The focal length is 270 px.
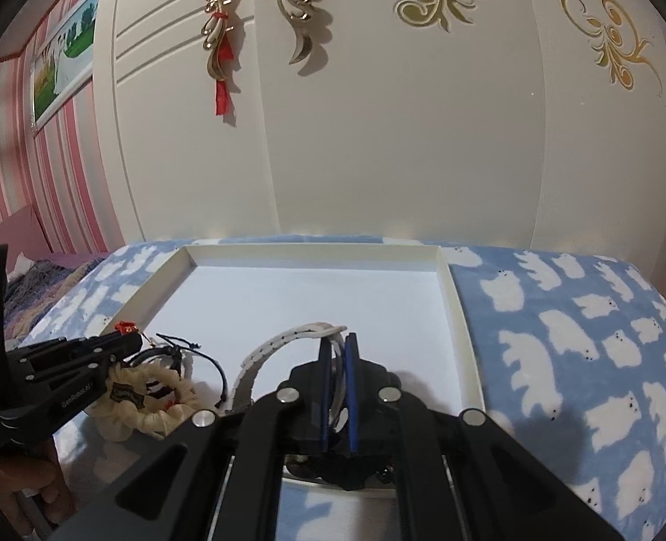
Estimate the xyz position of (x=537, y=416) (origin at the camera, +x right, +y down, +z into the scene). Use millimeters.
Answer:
(150, 108, 137)

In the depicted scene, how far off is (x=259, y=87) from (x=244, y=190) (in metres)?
0.156

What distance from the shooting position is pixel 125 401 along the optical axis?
117 millimetres

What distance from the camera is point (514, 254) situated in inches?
12.44

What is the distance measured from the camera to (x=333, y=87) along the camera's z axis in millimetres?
286

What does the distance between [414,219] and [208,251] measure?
28.5 centimetres

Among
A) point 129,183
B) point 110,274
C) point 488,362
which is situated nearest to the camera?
point 488,362

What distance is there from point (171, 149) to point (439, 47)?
1.391 feet

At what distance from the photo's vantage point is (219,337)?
23.7 cm

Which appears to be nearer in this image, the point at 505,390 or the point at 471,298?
the point at 505,390

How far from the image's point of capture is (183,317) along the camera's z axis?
26.4 centimetres

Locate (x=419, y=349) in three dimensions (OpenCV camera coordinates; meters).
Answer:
(0.071, 0.065, 0.211)

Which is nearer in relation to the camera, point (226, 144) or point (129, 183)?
point (226, 144)

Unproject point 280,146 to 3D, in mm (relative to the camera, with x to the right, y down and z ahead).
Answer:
(-72, -168, 339)

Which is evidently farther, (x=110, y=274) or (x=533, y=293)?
(x=110, y=274)

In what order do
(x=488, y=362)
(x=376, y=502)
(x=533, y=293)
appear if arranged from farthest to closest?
(x=533, y=293) → (x=488, y=362) → (x=376, y=502)

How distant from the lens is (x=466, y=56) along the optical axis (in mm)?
237

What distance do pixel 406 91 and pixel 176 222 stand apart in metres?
0.427

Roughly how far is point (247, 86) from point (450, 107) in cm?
27.2

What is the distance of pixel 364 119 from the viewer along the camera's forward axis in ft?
0.999

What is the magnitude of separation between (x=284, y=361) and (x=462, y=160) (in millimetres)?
321

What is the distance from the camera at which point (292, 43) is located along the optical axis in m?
0.257

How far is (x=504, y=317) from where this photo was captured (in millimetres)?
227
